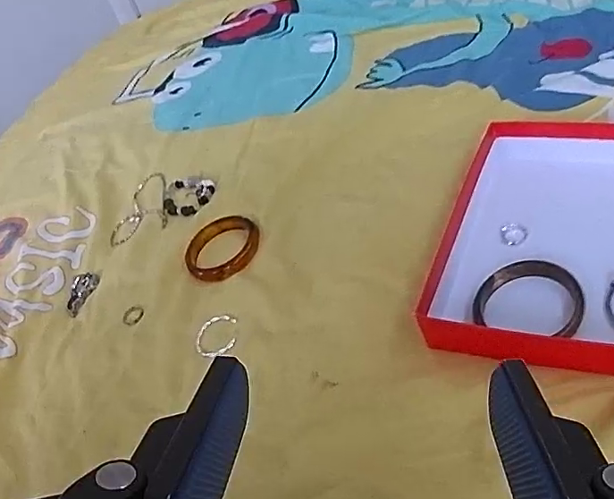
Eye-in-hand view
Query: The point at column 283, row 179 is how far from the camera, in cm?
Result: 55.5 cm
Query: i need the depth for the red box at column 580, row 358
Report lengths in cm.
Result: 29.1 cm
